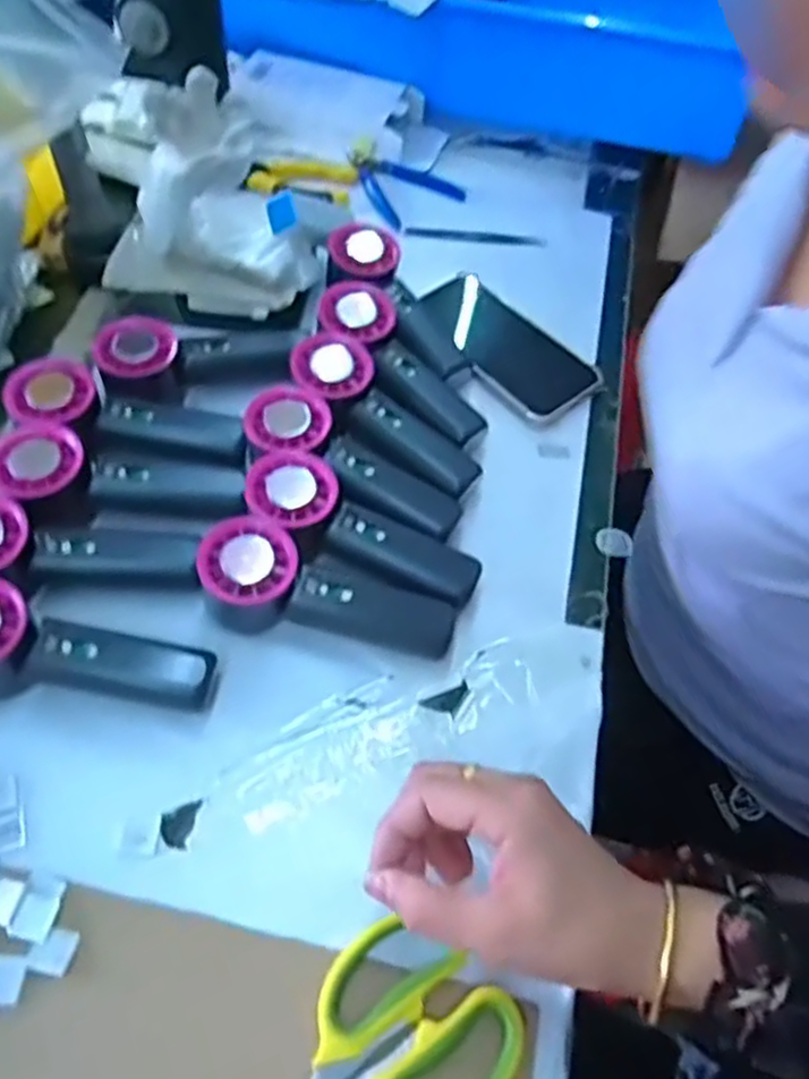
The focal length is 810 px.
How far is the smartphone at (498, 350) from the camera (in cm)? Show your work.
Opposite edges: (436, 287), (575, 405)
Real size across the view ≈ 14.8 cm
Size in the image = √((575 − 436)² + (405 − 287)²) = 182 px
Depth = focal length × real size / size in the image = 810 × 14.8 / 182 = 65.9 cm
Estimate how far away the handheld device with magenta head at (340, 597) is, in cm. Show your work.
Opposite edges: (199, 543), (441, 658)
Real size across the view ≈ 16.4 cm
Size in the image = √((441 − 199)² + (658 − 543)²) = 268 px
Depth = focal length × real size / size in the image = 810 × 16.4 / 268 = 49.6 cm
